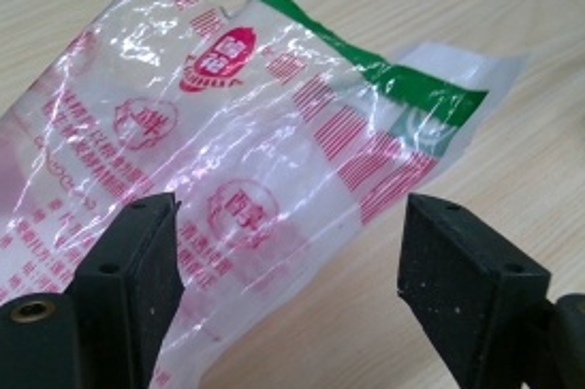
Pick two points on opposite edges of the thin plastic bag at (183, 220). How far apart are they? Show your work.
Real span ≈ 9.6 cm
Endpoints: (38, 79), (274, 308)
Span in pixels = √((274 - 38)² + (308 - 79)²) = 329 px
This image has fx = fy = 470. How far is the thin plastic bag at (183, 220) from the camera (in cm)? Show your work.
Depth = focal length · real span / span in pixels = 470 · 9.6 / 329 = 13.7 cm
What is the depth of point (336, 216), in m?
0.131
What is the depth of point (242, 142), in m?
0.134
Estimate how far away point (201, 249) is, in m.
0.127
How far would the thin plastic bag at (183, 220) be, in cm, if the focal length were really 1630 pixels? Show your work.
Depth = focal length · real span / span in pixels = 1630 · 9.6 / 329 = 47.6 cm
